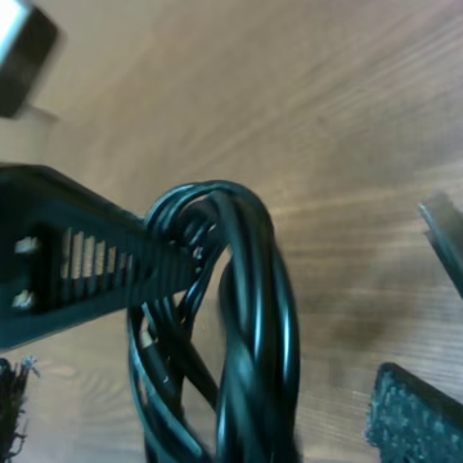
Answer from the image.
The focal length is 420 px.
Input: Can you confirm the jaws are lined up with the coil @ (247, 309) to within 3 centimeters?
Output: Yes
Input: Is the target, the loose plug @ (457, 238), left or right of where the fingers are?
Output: Right
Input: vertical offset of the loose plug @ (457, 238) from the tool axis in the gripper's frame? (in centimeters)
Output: Down 2.6 centimeters
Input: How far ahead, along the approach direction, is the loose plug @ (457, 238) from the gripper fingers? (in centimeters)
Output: 13.1 centimeters
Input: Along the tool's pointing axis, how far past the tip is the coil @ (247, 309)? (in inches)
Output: 0.5 inches
